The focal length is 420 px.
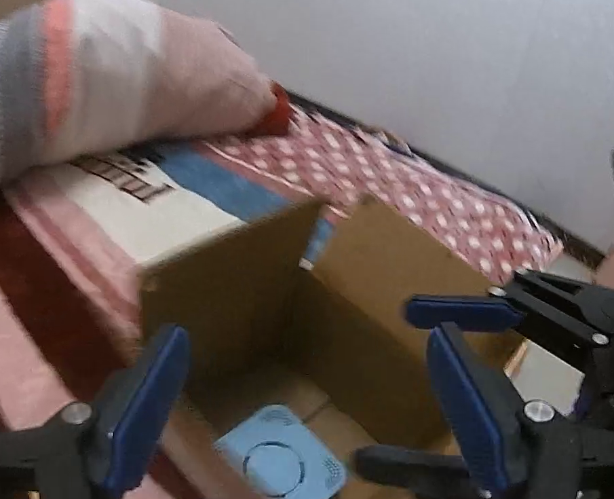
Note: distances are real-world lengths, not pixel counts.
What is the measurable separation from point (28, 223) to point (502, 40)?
1795 millimetres

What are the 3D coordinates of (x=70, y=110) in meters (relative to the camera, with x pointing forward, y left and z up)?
(0.429, 0.290, 0.165)

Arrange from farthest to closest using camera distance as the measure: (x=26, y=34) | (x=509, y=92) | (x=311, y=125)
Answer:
(x=509, y=92) > (x=311, y=125) > (x=26, y=34)

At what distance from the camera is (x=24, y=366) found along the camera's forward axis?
284 mm

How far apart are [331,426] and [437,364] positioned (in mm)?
238

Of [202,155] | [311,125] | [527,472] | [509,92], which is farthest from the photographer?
[509,92]

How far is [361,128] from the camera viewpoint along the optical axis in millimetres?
2055

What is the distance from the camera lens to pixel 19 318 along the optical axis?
32.1cm

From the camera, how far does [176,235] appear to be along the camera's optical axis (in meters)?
0.470

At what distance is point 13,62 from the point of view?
0.356 meters

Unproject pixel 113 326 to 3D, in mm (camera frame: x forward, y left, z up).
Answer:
(345, 175, -72)

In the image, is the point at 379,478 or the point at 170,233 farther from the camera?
the point at 170,233

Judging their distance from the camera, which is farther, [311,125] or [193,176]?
[311,125]

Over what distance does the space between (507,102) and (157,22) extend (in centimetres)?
157.8

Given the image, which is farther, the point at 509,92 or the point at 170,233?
the point at 509,92

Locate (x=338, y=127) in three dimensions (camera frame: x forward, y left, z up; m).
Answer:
(0.791, -0.063, 0.237)

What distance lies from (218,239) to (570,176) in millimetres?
1852

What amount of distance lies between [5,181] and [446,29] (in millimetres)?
1773

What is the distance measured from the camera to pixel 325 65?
2.015 metres

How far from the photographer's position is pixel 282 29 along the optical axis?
2.047 metres

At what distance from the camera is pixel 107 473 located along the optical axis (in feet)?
0.221

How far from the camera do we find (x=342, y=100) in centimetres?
205.4

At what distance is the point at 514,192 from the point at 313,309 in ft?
5.791
